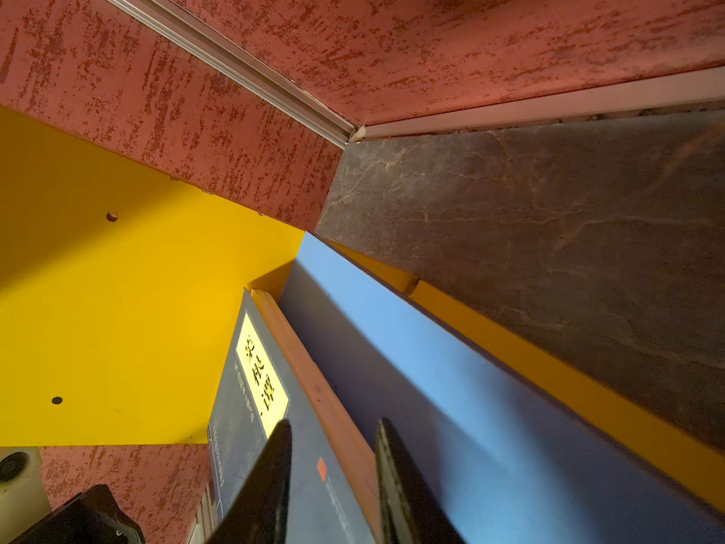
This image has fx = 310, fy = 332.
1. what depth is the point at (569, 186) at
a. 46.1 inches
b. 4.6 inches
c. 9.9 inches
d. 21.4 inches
c. 9.9 inches
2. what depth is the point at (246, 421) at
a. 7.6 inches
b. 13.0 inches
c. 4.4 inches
a. 7.6 inches
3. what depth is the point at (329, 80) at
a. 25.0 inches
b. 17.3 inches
b. 17.3 inches
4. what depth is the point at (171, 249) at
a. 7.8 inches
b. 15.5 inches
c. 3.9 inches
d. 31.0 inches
a. 7.8 inches
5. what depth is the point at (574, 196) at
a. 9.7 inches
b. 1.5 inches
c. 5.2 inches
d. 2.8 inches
a. 9.7 inches
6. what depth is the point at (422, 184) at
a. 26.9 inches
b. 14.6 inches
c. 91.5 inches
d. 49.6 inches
b. 14.6 inches
